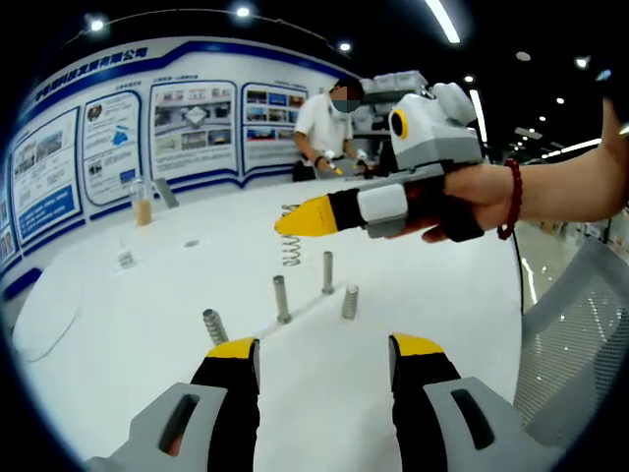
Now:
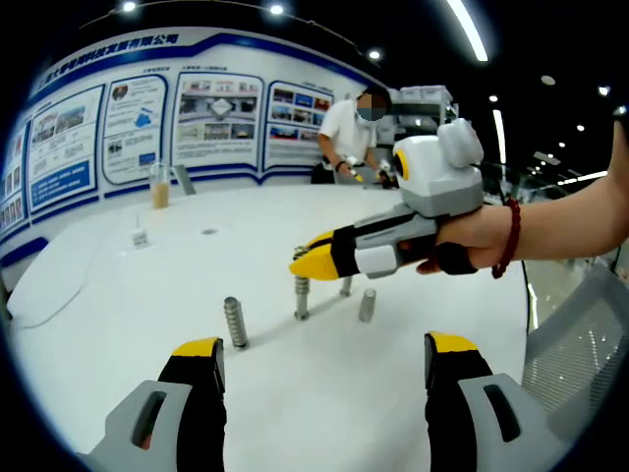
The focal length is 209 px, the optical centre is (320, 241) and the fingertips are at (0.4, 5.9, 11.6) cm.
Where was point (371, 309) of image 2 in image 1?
[354, 305]
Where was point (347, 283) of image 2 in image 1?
[328, 281]
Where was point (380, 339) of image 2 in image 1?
[366, 335]
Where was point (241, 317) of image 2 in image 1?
[222, 327]
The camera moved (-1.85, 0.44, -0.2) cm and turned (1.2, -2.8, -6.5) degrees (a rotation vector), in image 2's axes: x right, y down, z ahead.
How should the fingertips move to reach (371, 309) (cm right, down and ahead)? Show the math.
In image 1: (354, 305)
Lens distortion: too large to triangulate
Estimated depth ≈ 23.7 cm
Right of the camera ≈ 6.2 cm
Down from the camera ≈ 8.2 cm
From the fingertips = (right, down, depth) - fingertips = (6.2, 8.2, 23.7) - (0.4, 5.9, 11.6) = (5.8, 2.3, 12.1) cm
Between the fingers? no
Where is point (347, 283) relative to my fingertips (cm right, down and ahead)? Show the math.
In image 1: (328, 281)
Lens distortion: small
With the camera's turn undone = (328, 281) rotated by (-1.2, 2.8, 6.5) degrees = (333, 287)
Shift in x = 333 - 347 = -14 px
Pixels from centre = 333 - 320 = 13 px
Depth = (focal length * move right - pixels from centre * move ahead) / shift = (209 * (-1.85) - 13 * (-0.2)) / (-14) = (-386.65 - (-2.6)) / (-14) = -384.05 / (-14) = 27.4 cm
Right of the camera ≈ 3.7 cm
Down from the camera ≈ 5.7 cm
From the fingertips = (right, down, depth) - fingertips = (3.7, 5.7, 27.4) - (0.4, 5.9, 11.6) = (3.3, -0.2, 15.8) cm
Between the fingers? no
